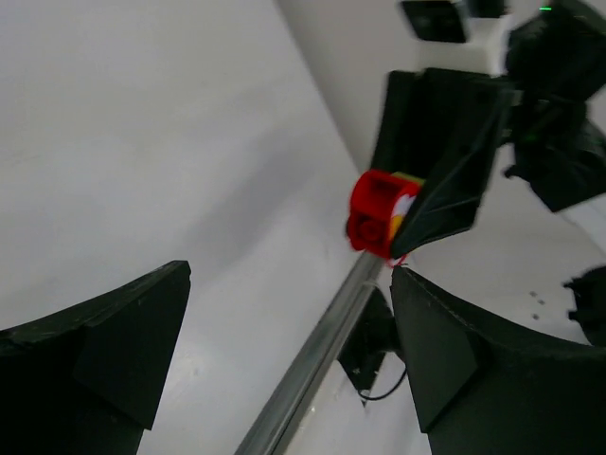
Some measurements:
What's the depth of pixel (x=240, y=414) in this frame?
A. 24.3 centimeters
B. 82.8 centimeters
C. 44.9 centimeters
C
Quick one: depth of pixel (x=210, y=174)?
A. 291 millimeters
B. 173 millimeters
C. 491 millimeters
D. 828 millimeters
C
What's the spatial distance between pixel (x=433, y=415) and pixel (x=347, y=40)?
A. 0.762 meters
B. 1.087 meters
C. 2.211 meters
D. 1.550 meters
A
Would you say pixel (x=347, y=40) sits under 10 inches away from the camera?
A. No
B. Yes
A
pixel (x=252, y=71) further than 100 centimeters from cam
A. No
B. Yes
A
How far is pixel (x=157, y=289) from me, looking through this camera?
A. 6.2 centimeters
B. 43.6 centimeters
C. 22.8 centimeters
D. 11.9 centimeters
D
